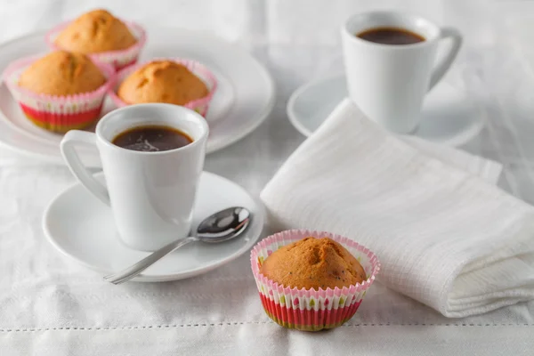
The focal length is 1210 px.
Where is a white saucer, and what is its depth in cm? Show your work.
Location: (110, 255)
Edges: (44, 232), (262, 229)
Size in the image = sqrt((262 - 44)**2 + (232 - 229)**2) = 218 px
Actual size ~ 12.3 cm
Distance from the camera = focal length * actual size / size in the image = 1210 * 12.3 / 218 = 68.3 cm
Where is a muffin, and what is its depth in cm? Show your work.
Location: (311, 278)
Edges: (254, 275), (373, 280)
Size in the image = sqrt((373 - 254)**2 + (280 - 275)**2) = 119 px
Actual size ~ 6.2 cm
Distance from the camera = focal length * actual size / size in the image = 1210 * 6.2 / 119 = 63.0 cm
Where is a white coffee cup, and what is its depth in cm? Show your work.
Location: (144, 174)
Edges: (125, 107), (165, 242)
Size in the image = sqrt((165 - 125)**2 + (242 - 107)**2) = 141 px
Actual size ~ 7.9 cm
Distance from the camera = focal length * actual size / size in the image = 1210 * 7.9 / 141 = 67.8 cm
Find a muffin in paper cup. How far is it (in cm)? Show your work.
Location: (311, 299)
Edges: (255, 281), (366, 292)
Size in the image = sqrt((366 - 255)**2 + (292 - 281)**2) = 112 px
Actual size ~ 5.7 cm
Distance from the camera = focal length * actual size / size in the image = 1210 * 5.7 / 112 = 61.6 cm
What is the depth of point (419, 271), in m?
0.647
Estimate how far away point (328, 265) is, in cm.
62.0
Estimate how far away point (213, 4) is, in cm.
104.7
